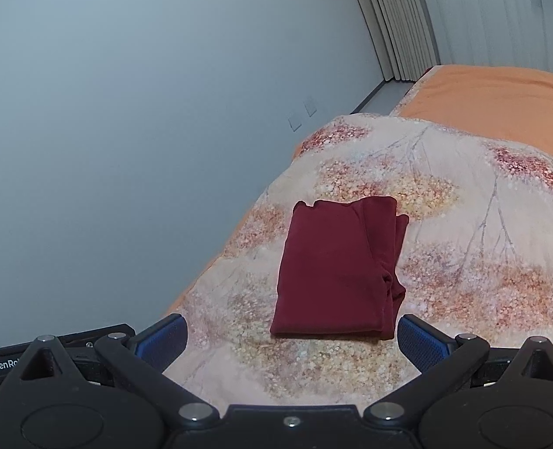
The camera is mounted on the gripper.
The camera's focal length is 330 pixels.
distance camera to the spot at pixel (214, 108) (centimeters): 141.7
distance camera to the floral quilt located at (484, 244) (centimeters): 44.8
distance camera to the spot at pixel (76, 276) (centimeters): 110.3
distance camera to the spot at pixel (254, 121) (centimeters): 159.6
distance camera to the spot at pixel (164, 107) (centimeters): 124.7
distance camera to the spot at pixel (89, 125) (centimeters): 103.9
